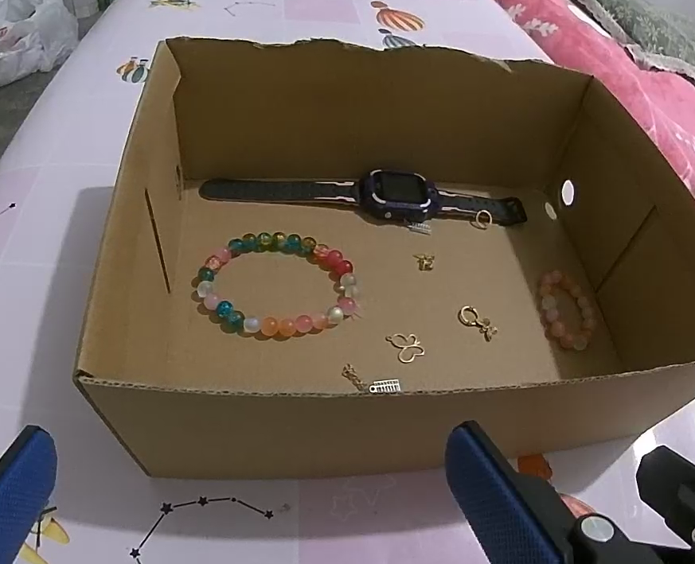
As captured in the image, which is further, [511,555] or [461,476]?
[461,476]

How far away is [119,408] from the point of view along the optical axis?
135 mm

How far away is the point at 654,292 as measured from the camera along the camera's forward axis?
0.257 metres

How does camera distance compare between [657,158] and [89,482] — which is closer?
[89,482]

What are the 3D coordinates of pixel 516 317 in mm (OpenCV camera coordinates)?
(108, 22, 297)

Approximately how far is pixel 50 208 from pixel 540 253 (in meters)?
0.350

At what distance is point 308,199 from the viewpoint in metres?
0.326

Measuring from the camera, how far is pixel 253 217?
315 millimetres

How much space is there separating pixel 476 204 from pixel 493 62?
104 mm

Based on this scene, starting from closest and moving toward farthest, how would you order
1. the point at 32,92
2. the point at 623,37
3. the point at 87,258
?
1. the point at 87,258
2. the point at 623,37
3. the point at 32,92

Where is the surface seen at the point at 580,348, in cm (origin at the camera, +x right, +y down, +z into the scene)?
(15.2, 4.1, 28.7)

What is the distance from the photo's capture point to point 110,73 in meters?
0.409

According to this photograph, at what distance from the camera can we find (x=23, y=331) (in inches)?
9.30

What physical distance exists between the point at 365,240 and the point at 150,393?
209 millimetres

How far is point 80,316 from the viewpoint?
25.0 centimetres

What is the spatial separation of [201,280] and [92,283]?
0.469ft

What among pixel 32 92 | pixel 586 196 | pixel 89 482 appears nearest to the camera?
pixel 89 482

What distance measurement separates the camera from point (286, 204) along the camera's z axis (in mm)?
326

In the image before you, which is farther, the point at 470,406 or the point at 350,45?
the point at 350,45

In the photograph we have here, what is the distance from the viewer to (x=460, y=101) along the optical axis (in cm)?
30.7

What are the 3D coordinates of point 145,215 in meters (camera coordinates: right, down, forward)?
(-0.087, -0.030, 0.199)

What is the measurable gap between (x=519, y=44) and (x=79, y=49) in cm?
53.5

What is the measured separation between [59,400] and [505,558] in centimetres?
22.8
